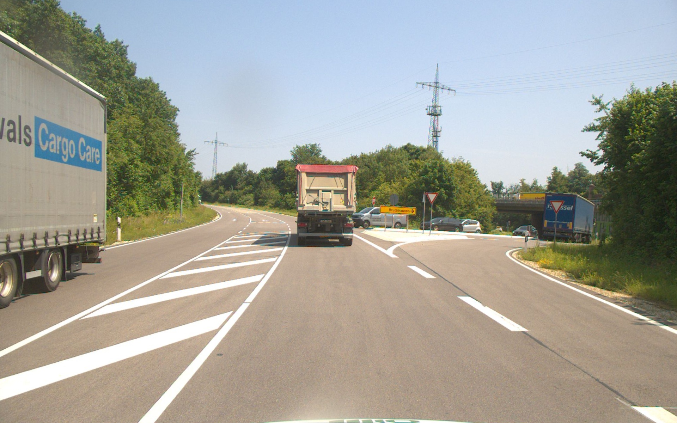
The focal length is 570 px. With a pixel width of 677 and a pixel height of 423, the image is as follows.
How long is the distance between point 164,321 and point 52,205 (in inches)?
163

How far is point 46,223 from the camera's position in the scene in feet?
32.7

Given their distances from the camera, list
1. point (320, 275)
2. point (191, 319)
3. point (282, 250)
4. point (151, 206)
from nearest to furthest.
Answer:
point (191, 319)
point (320, 275)
point (282, 250)
point (151, 206)

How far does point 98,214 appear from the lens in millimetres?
12790

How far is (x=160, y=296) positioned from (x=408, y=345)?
5.10 meters

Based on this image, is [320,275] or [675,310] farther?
[320,275]

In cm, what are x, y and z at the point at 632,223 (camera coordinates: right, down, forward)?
(1189, 61, 2350)

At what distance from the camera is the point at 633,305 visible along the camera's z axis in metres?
10.1

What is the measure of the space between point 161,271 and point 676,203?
16670mm

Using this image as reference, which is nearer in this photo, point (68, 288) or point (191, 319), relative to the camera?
point (191, 319)

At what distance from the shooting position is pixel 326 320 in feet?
26.0

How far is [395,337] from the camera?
6.97 meters

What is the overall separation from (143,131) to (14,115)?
43.3 metres

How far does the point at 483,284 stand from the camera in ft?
41.0

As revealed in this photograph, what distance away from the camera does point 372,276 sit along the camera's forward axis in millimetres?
13665

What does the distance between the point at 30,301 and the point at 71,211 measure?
2351 millimetres

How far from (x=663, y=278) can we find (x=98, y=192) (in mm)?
12860

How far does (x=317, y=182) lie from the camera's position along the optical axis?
24.0m

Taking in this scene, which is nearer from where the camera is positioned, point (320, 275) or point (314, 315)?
point (314, 315)

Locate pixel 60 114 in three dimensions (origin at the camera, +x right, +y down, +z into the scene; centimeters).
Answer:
(-525, -166, 1054)

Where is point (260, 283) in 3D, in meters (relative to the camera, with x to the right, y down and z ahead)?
(-1.72, 1.48, 11.73)

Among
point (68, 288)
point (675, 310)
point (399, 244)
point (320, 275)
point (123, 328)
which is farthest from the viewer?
point (399, 244)

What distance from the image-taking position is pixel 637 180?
22909 mm
